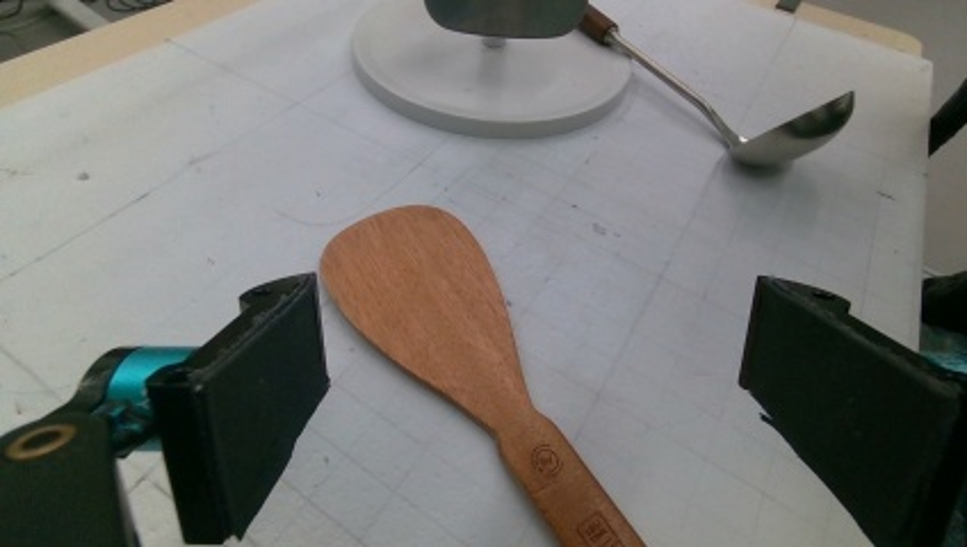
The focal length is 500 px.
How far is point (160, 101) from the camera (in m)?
0.314
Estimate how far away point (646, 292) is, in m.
0.249
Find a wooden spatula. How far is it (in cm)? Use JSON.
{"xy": [407, 274], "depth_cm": 23.5}
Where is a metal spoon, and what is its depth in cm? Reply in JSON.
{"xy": [808, 131], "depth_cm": 28.0}
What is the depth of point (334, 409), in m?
0.199
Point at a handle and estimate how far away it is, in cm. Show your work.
Position in the image: (584, 518)
Edge pixels: (540, 511), (591, 473)
Apparent span = sqrt((591 - 540)^2 + (511 - 473)^2) = 64 px
Real span ≈ 2.3 cm
Distance = focal length * real span / apparent span = 500 * 2.3 / 64 = 18.0 cm
